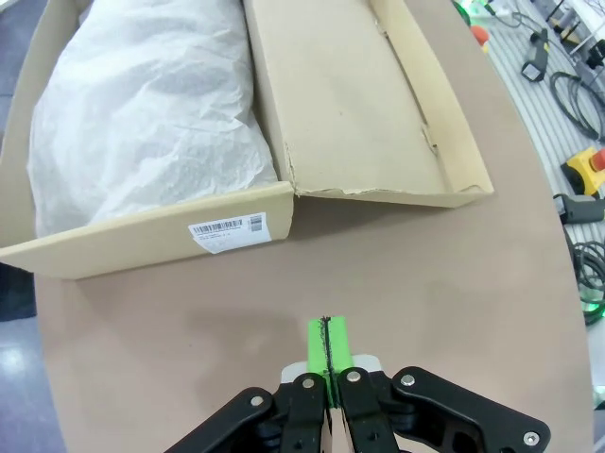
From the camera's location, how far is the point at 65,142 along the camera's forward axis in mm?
222

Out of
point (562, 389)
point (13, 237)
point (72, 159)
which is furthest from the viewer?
point (562, 389)

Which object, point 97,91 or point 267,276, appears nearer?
point 97,91

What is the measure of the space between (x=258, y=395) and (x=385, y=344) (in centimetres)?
22.0

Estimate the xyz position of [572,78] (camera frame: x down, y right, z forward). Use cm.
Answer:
(-37.8, 65.6, 59.5)

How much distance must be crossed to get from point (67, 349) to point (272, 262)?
0.219 m

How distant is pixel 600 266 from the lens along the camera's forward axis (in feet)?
1.410

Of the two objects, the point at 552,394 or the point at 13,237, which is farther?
the point at 552,394

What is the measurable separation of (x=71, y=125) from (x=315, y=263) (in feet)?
0.789

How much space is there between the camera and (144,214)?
7.05 inches

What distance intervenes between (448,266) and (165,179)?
26.4 centimetres

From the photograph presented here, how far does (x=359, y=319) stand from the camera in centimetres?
29.6

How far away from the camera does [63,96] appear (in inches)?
8.43

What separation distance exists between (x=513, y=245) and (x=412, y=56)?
246mm

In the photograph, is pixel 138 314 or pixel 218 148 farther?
pixel 138 314

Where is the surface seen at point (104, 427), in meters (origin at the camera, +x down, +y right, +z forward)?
(0.182, -0.187, 0.245)

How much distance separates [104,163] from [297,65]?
0.538ft

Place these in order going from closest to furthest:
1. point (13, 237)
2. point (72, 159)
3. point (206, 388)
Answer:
1. point (13, 237)
2. point (72, 159)
3. point (206, 388)

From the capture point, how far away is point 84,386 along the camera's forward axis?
0.253 m

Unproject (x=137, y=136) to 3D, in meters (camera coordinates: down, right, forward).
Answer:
(-0.066, -0.115, 0.211)

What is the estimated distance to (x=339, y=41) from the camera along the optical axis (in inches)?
11.45

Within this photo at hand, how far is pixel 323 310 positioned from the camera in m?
0.295

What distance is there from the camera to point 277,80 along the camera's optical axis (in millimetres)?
214
